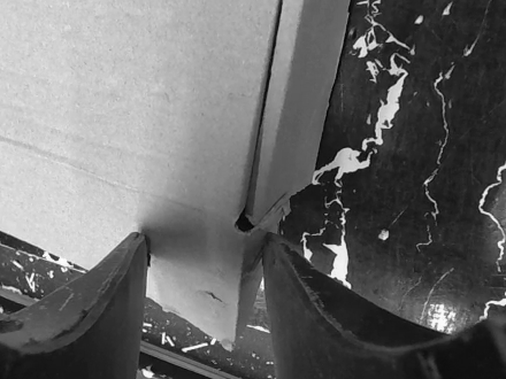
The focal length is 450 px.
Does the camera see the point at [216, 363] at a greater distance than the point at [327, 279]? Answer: yep
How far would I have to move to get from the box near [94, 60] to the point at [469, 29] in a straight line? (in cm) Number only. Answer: 11.7
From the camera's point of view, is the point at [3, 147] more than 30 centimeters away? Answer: nope
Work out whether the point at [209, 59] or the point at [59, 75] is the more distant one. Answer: point at [59, 75]
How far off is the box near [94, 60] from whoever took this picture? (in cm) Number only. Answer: 13.6
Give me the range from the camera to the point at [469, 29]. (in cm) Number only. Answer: 14.5
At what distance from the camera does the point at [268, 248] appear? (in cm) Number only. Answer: 13.4
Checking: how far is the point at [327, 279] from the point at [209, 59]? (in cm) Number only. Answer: 6.4
